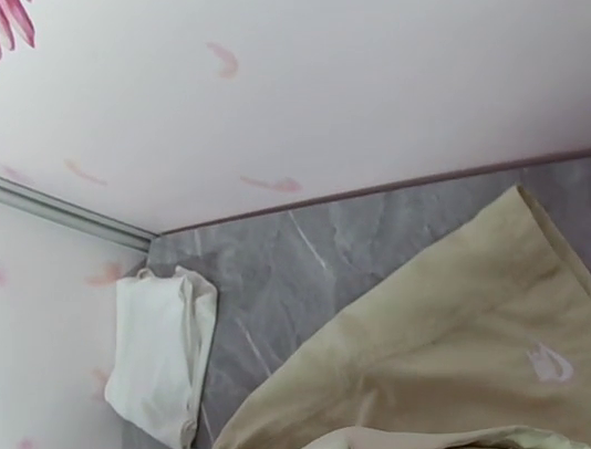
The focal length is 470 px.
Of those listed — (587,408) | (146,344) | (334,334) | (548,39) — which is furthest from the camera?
(146,344)

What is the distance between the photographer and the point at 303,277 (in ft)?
1.47

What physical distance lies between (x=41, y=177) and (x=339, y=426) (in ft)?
1.71

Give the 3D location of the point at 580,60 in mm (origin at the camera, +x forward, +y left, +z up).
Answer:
(200, -146, 90)

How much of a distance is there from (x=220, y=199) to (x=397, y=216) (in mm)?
237

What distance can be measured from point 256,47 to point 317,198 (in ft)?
0.77

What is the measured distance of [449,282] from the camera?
1.068ft

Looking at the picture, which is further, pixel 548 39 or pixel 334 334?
pixel 334 334

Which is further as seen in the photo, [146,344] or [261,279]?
[146,344]

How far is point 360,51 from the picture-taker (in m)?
0.25

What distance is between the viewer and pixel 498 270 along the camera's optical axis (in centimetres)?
29.8

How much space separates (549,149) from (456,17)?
14.4 centimetres

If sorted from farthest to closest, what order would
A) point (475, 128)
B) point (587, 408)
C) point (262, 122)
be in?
point (262, 122)
point (475, 128)
point (587, 408)

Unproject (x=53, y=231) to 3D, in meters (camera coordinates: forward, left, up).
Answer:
(0.694, 0.405, -0.007)

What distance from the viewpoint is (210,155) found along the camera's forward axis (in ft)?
1.40

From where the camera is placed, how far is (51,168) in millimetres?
546

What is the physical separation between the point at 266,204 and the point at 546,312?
335 millimetres

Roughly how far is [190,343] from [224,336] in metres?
0.05

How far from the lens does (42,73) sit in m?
0.32

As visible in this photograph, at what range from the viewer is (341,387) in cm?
36.2

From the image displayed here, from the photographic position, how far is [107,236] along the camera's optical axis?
74.9 cm

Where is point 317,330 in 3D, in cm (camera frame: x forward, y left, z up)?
(41.7, -1.9, -9.5)
